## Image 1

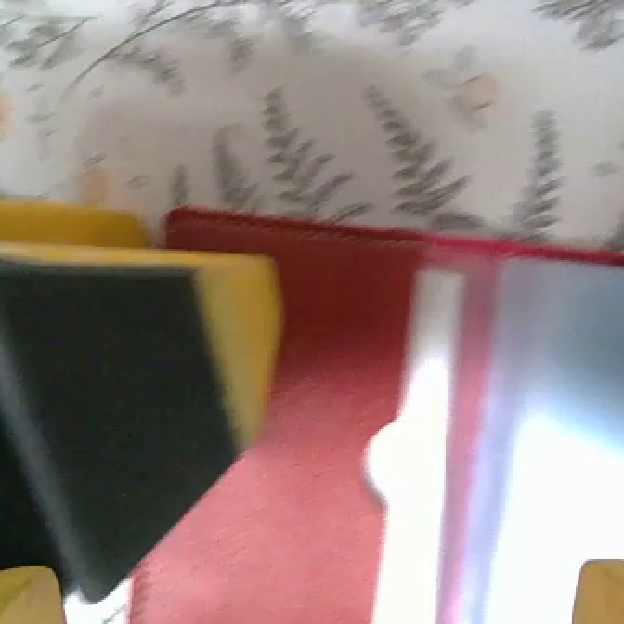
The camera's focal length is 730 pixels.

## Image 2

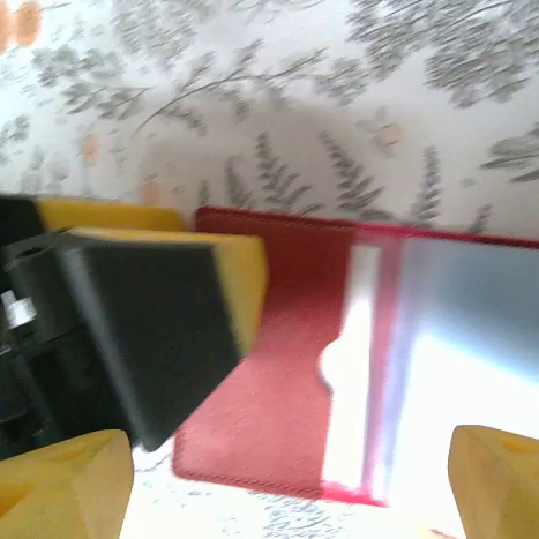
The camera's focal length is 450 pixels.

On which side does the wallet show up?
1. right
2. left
1.
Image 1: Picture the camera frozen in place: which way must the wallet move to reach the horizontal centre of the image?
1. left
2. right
1.
